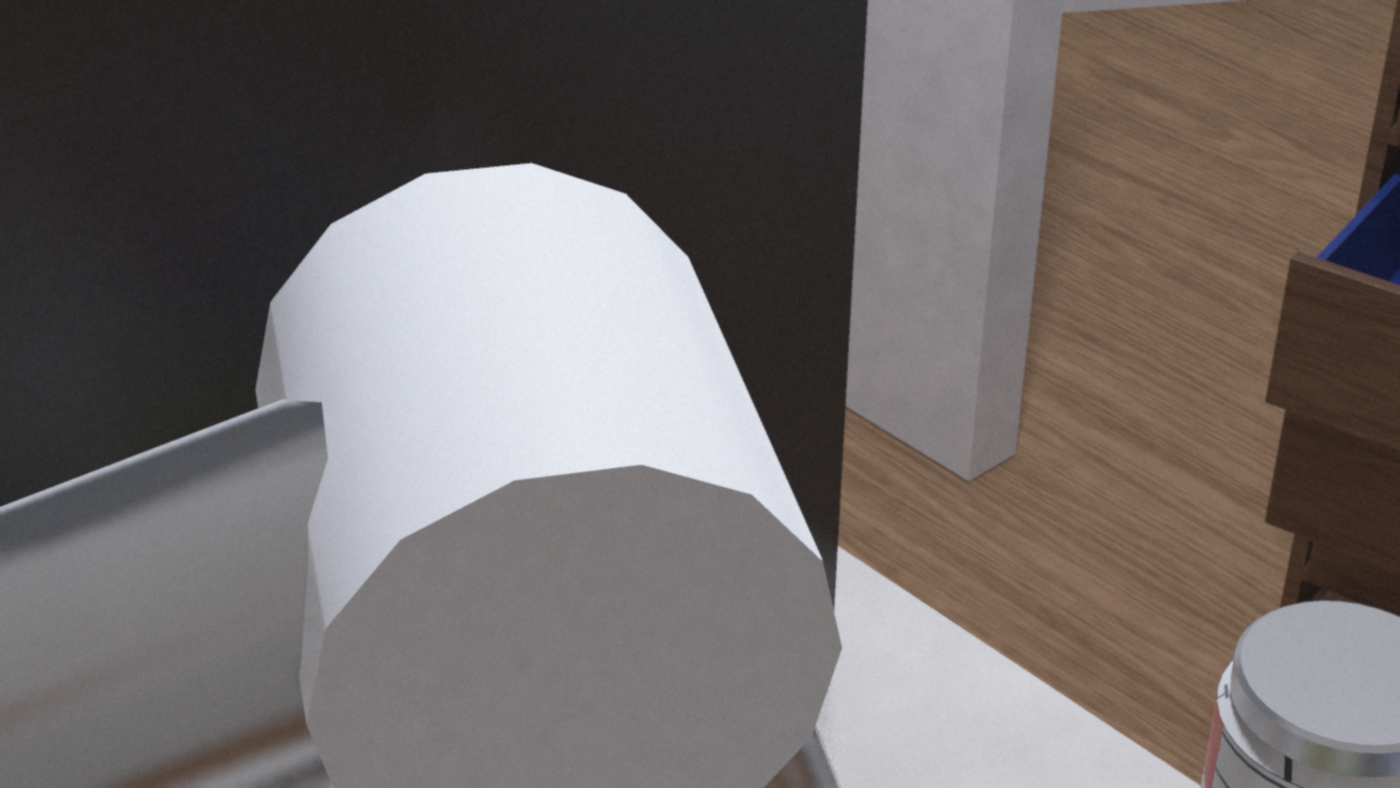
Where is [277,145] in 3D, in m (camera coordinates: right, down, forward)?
(-0.121, -0.071, 0.690)

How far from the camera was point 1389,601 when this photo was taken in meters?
2.277

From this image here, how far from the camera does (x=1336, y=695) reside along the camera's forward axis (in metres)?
0.832

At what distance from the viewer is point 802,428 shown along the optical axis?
98.9 centimetres

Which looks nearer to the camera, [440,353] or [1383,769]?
[440,353]

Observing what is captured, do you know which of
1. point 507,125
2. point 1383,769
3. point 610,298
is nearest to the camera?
point 610,298

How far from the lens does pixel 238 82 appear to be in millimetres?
671

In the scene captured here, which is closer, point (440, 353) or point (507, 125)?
point (440, 353)

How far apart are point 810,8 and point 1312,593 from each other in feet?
5.452

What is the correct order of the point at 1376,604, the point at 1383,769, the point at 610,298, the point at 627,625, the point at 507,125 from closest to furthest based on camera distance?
the point at 627,625, the point at 610,298, the point at 507,125, the point at 1383,769, the point at 1376,604

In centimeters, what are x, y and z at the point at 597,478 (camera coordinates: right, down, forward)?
(-1.9, 1.5, 43.6)

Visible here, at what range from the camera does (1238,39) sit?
144.00 inches

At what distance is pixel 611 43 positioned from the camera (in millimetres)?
792

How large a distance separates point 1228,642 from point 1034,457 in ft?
1.190

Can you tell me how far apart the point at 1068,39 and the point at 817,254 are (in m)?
2.797

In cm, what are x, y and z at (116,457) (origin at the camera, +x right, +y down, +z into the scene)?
(-17.0, 1.8, 69.9)

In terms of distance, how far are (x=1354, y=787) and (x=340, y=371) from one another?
0.467 meters

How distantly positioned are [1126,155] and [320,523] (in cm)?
299.4

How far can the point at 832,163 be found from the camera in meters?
0.928

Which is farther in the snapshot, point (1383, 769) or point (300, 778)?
point (1383, 769)

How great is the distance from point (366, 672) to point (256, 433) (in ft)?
0.202

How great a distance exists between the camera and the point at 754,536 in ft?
1.484

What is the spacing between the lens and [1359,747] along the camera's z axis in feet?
2.665
